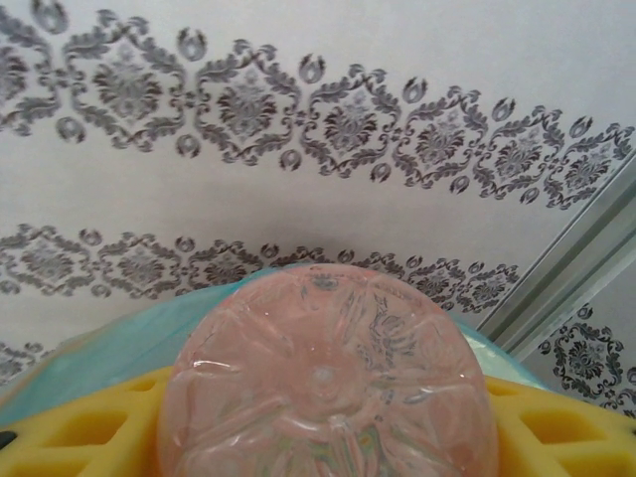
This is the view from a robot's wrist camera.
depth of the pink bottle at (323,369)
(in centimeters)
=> 7.0 cm.
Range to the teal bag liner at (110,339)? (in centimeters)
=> 13.1 cm.
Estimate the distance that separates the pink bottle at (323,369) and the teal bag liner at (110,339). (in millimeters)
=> 94 mm.
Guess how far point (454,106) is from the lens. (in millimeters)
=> 228 mm.
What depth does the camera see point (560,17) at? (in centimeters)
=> 20.1 cm.
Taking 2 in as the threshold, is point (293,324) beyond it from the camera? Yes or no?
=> Yes.
